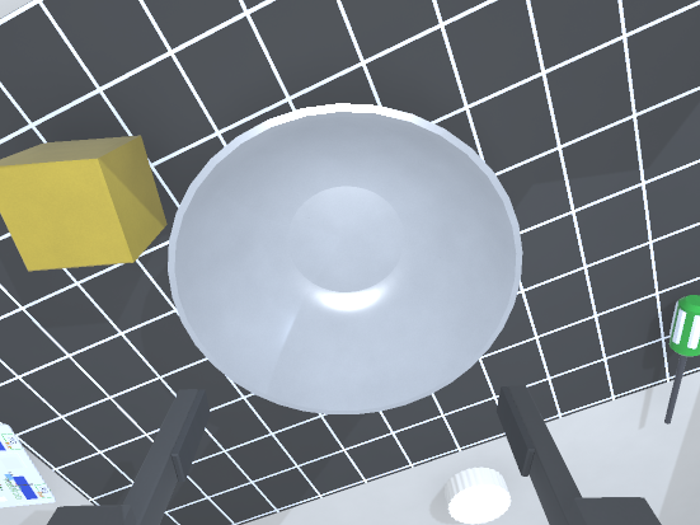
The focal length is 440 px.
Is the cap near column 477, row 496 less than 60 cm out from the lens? yep
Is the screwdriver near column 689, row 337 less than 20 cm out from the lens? nope
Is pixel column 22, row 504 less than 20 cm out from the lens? nope
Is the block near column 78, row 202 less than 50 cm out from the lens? yep
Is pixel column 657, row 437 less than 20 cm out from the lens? nope
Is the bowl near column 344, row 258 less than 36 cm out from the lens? yep
